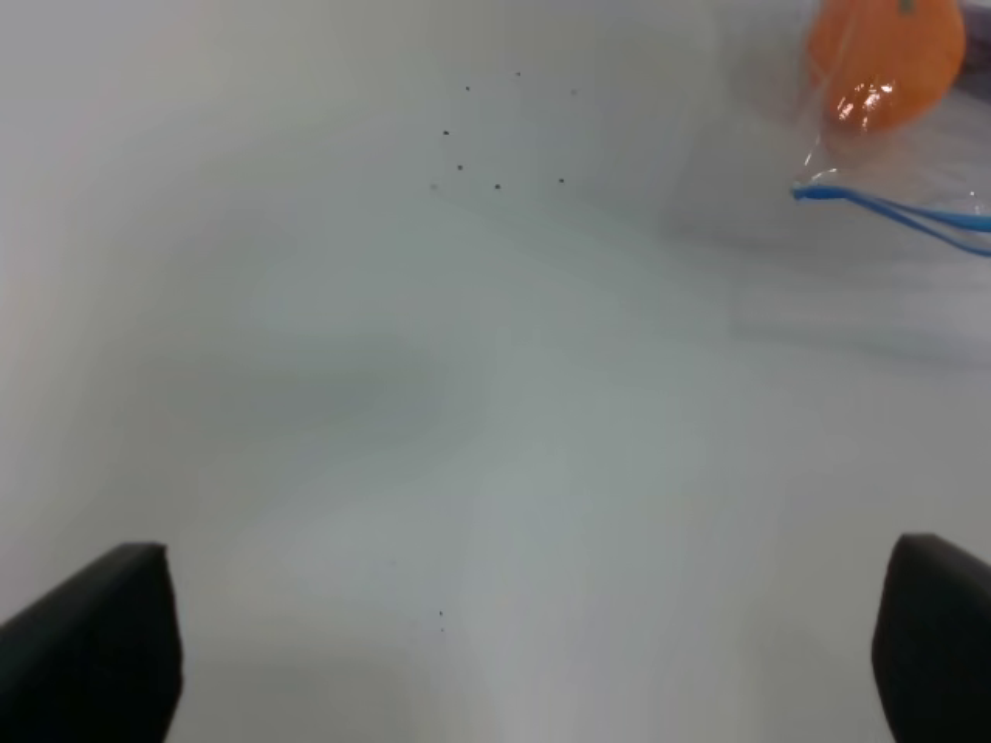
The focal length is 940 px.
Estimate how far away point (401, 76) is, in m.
0.54
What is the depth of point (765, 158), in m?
0.52
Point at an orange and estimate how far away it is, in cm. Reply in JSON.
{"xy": [886, 58], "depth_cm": 48.3}
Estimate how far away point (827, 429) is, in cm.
43.9
